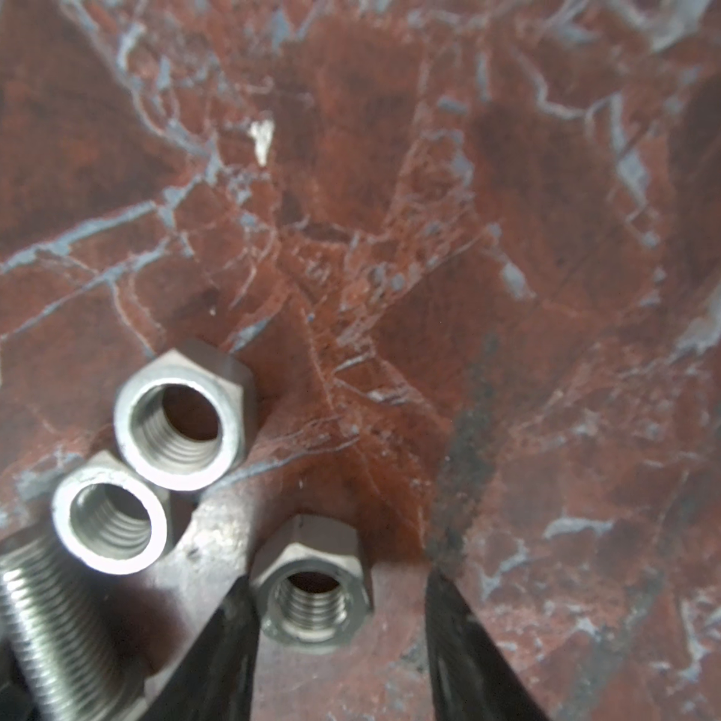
the dark metal screw located at [56, 629] sideways distance from gripper: Left: 2.3 in
